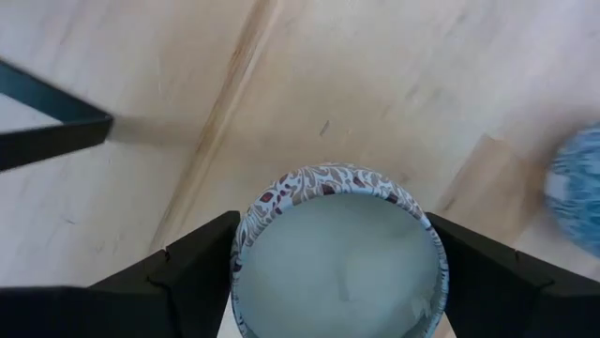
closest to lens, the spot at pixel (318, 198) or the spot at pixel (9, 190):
spot at pixel (318, 198)
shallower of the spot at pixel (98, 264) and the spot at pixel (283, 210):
spot at pixel (283, 210)
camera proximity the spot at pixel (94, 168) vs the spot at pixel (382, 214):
spot at pixel (382, 214)
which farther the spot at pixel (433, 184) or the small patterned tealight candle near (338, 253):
spot at pixel (433, 184)
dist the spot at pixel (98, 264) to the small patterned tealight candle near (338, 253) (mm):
108
